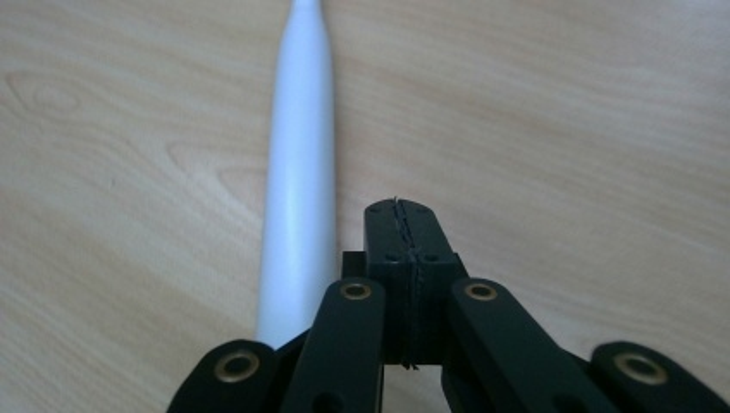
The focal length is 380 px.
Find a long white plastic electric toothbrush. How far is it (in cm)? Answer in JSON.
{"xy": [300, 248], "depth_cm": 12.7}
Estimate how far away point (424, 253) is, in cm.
8.0
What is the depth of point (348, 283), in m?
0.074
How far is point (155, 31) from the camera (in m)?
0.190
